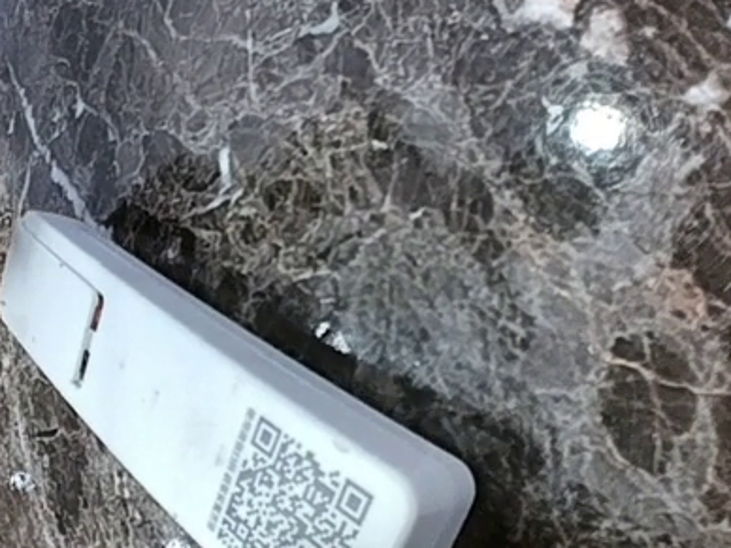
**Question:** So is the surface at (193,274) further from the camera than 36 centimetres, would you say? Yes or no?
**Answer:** no

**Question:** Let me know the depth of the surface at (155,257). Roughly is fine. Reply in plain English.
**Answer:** Looks like 16 centimetres.

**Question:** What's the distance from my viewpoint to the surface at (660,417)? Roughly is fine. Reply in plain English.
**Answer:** The depth is 8 centimetres.

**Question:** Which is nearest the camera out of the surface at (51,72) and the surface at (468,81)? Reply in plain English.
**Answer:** the surface at (468,81)

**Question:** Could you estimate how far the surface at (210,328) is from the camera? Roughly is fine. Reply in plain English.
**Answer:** Around 12 centimetres.

